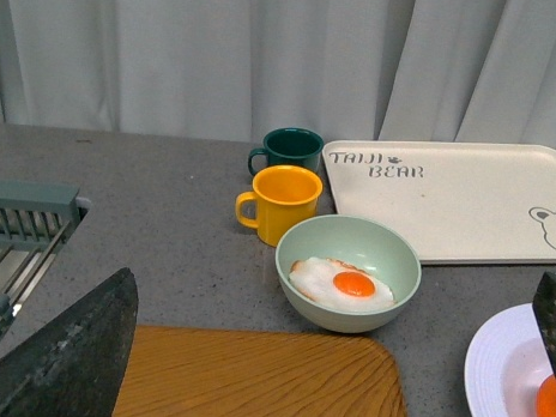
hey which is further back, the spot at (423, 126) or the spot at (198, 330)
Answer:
the spot at (423, 126)
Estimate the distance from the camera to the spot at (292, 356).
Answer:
approx. 41.2 cm
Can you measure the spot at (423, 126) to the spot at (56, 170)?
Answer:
approx. 54.4 cm
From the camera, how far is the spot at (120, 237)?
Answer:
approx. 55.6 cm
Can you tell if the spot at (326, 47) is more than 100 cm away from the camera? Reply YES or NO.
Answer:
NO
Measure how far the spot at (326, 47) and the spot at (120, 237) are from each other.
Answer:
approx. 37.9 cm
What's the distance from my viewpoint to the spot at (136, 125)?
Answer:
approx. 76.6 cm
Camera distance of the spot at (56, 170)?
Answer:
approx. 67.8 cm
